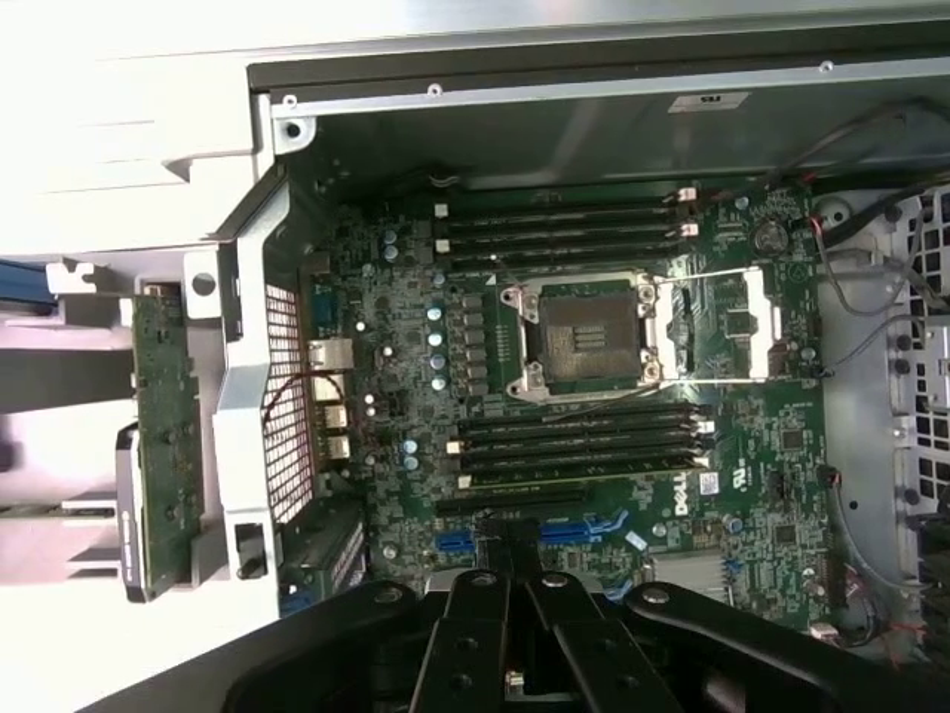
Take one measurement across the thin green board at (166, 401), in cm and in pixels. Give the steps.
Physical size ≈ 15.8 cm
Endpoints: (161, 295), (176, 584)
Size in pixels = √((176 - 161)² + (584 - 295)²) = 289 px
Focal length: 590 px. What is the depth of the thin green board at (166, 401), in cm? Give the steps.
Distance from the camera = focal length · physical size / size in pixels = 590 · 15.8 / 289 = 32.3 cm
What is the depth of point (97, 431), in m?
0.36
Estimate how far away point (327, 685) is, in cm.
8.9
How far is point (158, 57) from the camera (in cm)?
19.9
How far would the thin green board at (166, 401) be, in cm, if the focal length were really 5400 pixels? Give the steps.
Distance from the camera = focal length · physical size / size in pixels = 5400 · 15.8 / 289 = 295.2 cm
